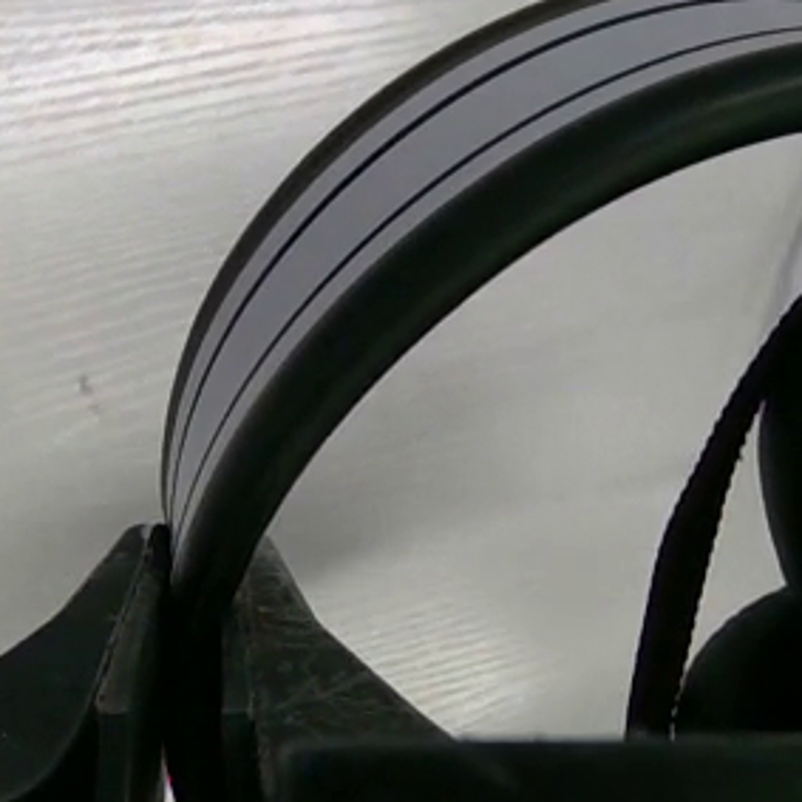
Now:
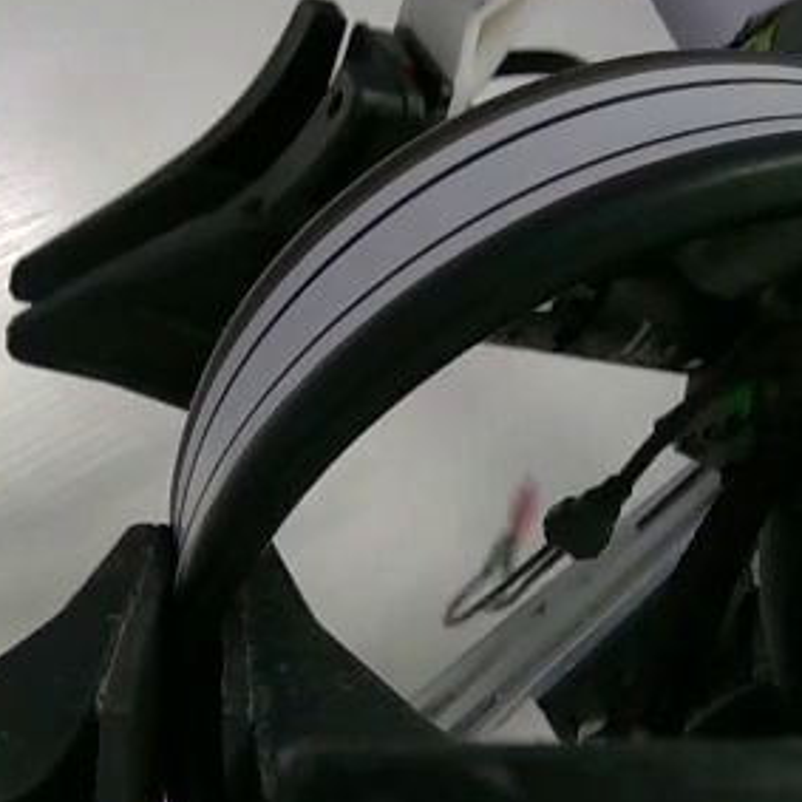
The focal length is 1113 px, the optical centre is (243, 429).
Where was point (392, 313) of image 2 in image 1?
moved
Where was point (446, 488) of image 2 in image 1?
out of view
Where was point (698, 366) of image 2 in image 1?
out of view
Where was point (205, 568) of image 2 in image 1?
on the gripper
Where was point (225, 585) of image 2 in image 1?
on the gripper
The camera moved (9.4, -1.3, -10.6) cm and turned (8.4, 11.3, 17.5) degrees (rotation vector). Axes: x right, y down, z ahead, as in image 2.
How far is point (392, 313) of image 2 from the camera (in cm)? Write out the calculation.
Match in image 1: it moved, so can't triangulate
Estimated depth: about 10.7 cm
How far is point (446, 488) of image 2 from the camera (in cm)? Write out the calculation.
Match in image 1: out of view, so can't triangulate
Estimated depth: about 56.7 cm
